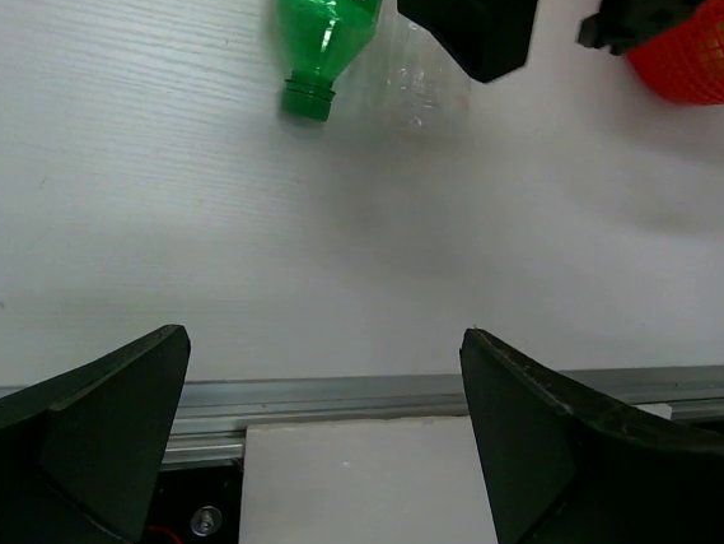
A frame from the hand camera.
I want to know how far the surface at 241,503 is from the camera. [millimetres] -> 324 mm
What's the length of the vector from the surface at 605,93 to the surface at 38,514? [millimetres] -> 462 mm
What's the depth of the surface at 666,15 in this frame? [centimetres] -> 18.5 cm
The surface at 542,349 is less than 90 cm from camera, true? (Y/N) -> Y
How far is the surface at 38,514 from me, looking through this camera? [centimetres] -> 7.5 cm
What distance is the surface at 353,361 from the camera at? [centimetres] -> 35.3 cm
